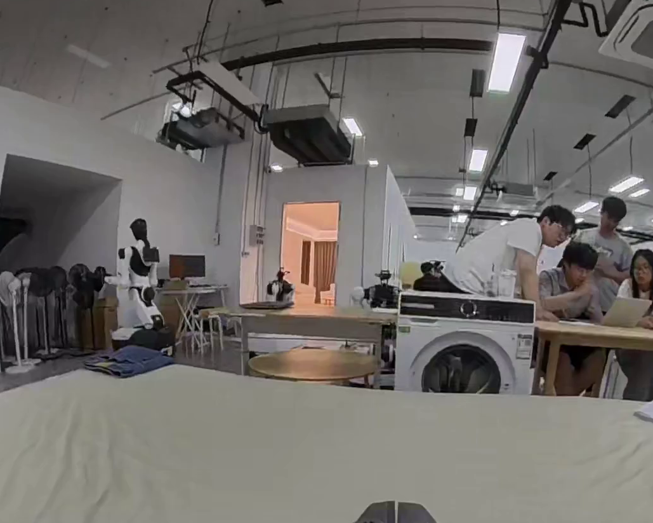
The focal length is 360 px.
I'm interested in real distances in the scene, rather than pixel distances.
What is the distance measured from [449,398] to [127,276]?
3757 mm

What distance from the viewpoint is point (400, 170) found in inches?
347.65

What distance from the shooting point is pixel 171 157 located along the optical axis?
18.806 ft

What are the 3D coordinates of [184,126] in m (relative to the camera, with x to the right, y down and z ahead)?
(-2.368, -2.281, 5.589)

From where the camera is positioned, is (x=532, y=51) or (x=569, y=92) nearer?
(x=532, y=51)

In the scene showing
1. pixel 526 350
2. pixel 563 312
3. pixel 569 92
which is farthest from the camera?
pixel 569 92

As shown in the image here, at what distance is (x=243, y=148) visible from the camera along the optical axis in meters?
6.535

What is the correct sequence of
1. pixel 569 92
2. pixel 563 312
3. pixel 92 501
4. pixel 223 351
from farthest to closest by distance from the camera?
1. pixel 569 92
2. pixel 223 351
3. pixel 563 312
4. pixel 92 501

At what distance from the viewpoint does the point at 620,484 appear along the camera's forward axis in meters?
0.363

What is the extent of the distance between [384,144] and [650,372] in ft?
26.775

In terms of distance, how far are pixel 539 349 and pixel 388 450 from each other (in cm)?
107.0

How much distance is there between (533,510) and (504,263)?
1.665 m

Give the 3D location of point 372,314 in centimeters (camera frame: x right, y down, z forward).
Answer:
(21.2, 24.8, 166.8)

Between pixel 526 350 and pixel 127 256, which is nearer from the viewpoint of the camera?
pixel 526 350

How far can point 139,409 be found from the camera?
755 mm

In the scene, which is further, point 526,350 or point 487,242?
point 487,242

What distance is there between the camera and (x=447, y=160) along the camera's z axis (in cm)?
841.5

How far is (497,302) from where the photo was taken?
4.425 ft

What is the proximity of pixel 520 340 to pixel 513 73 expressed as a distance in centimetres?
357.7

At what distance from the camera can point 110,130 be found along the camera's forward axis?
4462 millimetres

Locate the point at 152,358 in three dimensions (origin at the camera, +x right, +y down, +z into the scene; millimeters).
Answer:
(-635, 309, 1186)

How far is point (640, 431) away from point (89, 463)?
1160mm

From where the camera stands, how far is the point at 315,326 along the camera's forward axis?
1.667 meters
